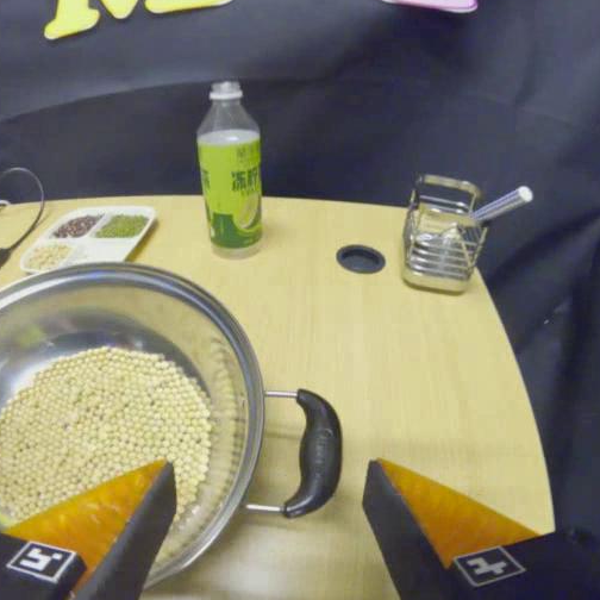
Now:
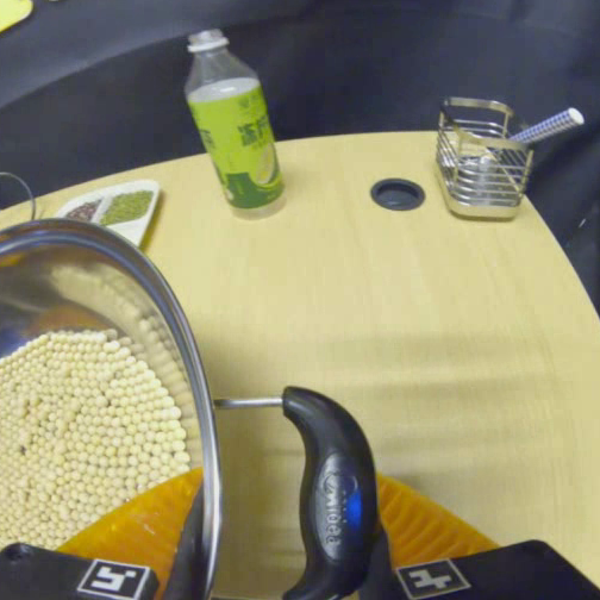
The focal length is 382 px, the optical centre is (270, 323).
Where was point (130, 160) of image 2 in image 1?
[137, 186]
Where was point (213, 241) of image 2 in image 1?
[214, 272]
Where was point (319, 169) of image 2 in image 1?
[297, 226]
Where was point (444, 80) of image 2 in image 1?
[432, 158]
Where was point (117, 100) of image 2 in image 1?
[144, 130]
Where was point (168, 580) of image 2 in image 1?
on the gripper
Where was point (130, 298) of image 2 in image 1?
[165, 301]
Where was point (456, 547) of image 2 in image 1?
on the gripper
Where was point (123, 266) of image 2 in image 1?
[170, 278]
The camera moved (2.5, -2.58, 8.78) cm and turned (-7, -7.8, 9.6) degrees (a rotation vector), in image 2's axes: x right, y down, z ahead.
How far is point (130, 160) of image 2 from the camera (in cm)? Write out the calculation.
In image 1: (137, 186)
Lens distortion: too large to triangulate
Depth by eye ≈ 57.4 cm
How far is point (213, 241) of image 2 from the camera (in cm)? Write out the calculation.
In image 1: (214, 272)
Lens distortion: too large to triangulate
Depth by eye ≈ 27.9 cm
